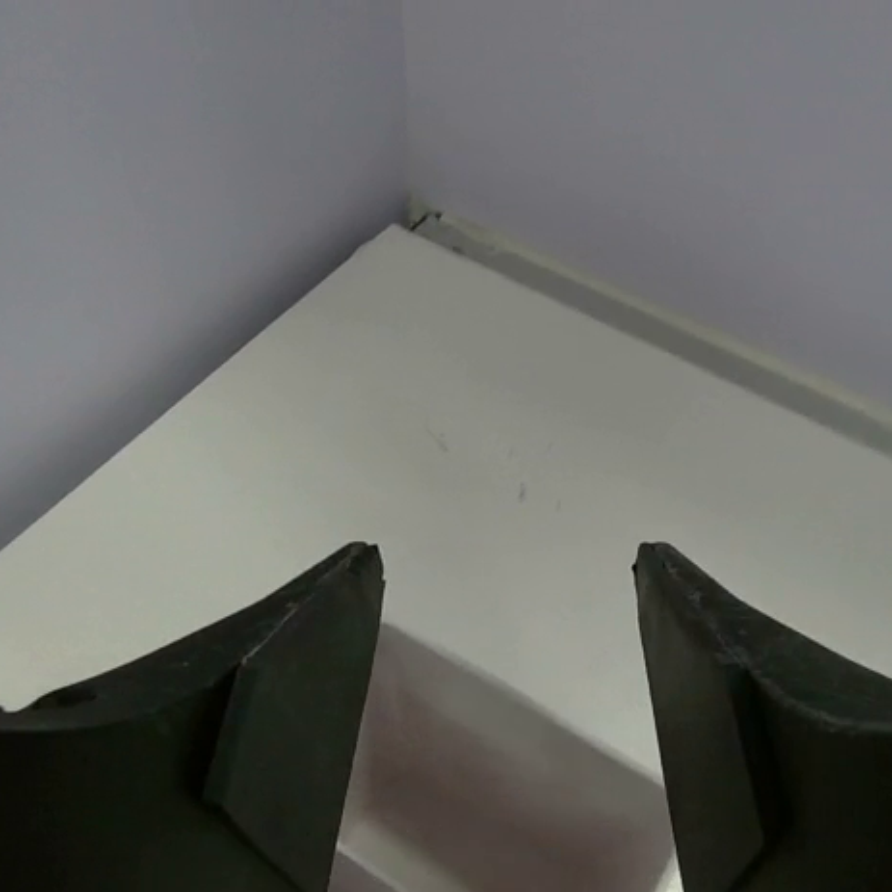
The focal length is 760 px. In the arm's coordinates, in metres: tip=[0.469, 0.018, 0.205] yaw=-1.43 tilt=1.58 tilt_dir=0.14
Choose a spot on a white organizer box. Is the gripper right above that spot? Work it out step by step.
White organizer box: at (553, 804)
Going straight down, the gripper lands at: (481, 703)
Gap right in the picture ≈ 0.025 m
Gap up in the picture ≈ -0.018 m
Picture right, in the arm's axes = (cos(yaw), sin(yaw)) = (cos(-1.43), sin(-1.43)) = (0.140, -0.990)
Picture up, in the arm's axes = (-sin(yaw), cos(yaw)) = (0.990, 0.140)
Move = gap right × picture right + gap up × picture up = 0.025 × (0.140, -0.990) + (-0.018) × (0.990, 0.140) = (-0.014, -0.027) m
New position = tip + move = (0.469, 0.018) + (-0.014, -0.027) = (0.455, -0.009) m
Distance to move = √((-0.014)² + (-0.027)²) = 0.030 m
Lined up (within 0.02 m)? 0.030 ≥ 0.02, so no
